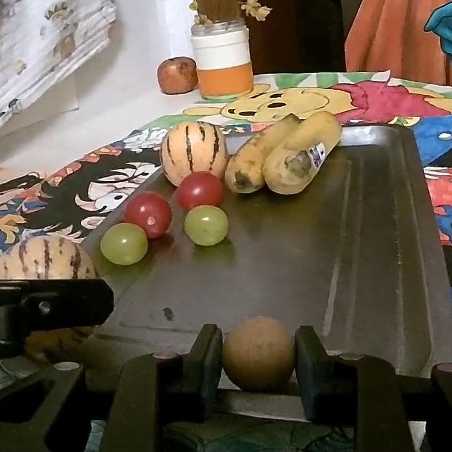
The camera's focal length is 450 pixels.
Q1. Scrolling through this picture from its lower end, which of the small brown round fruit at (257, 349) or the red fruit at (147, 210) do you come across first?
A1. the small brown round fruit

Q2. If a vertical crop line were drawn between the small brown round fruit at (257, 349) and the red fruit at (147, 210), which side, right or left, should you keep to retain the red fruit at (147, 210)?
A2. left

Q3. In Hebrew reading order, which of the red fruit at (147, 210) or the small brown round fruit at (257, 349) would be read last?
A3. the red fruit

